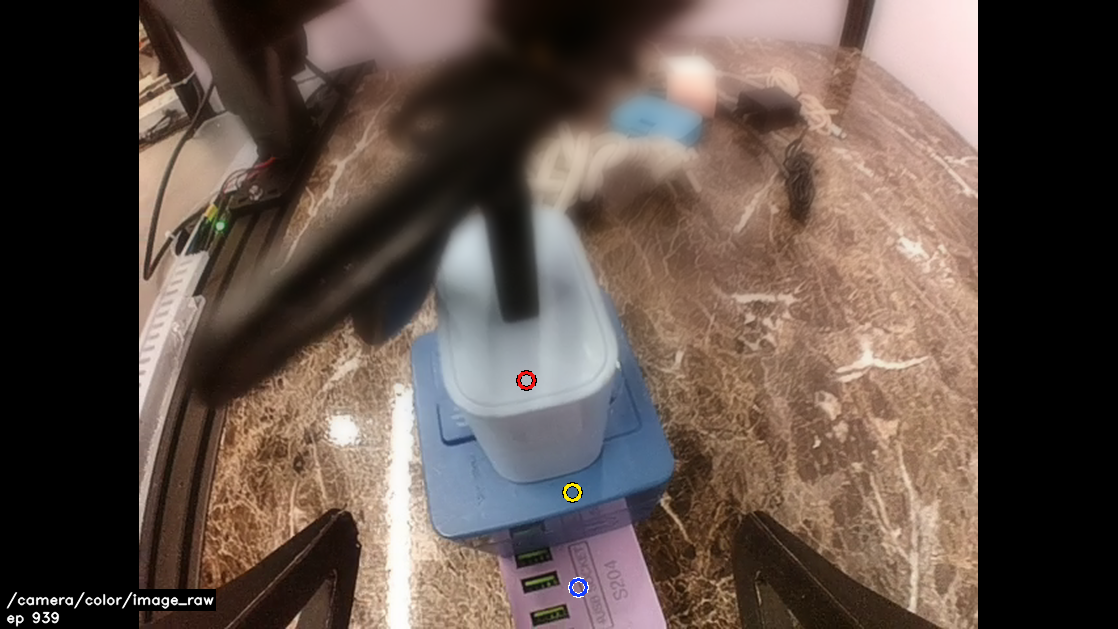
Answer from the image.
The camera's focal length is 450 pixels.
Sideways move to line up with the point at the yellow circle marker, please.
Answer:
Right by 6 millimeters
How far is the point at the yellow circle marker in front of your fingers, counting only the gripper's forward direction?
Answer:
8 millimeters
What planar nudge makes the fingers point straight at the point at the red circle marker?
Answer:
Left by 4 millimeters, up by 46 millimeters
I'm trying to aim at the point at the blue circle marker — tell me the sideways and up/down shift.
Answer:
Right by 11 millimeters, down by 52 millimeters
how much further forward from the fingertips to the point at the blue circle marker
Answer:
18 millimeters
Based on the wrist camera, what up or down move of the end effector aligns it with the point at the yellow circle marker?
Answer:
Up by 10 millimeters
